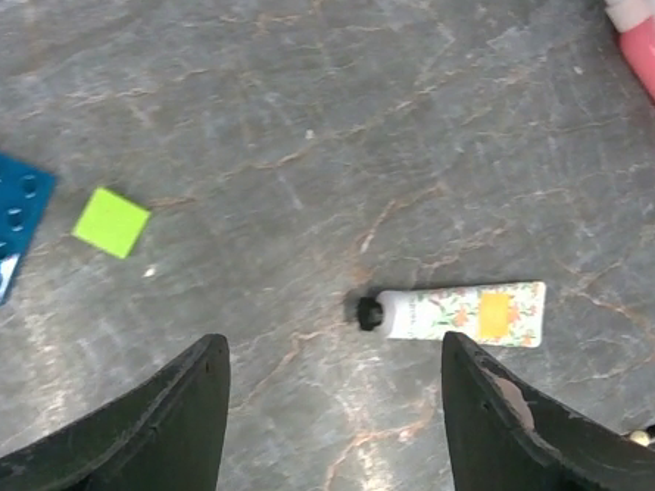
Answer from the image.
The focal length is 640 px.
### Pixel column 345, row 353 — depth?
roughly 13.2 in

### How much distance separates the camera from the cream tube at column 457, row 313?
roughly 13.1 in

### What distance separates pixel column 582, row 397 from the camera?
roughly 14.8 in

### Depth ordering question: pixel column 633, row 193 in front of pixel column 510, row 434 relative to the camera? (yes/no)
no

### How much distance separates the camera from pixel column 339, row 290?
roughly 13.2 in

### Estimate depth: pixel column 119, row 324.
roughly 12.0 in

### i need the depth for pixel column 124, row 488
roughly 2.9 in

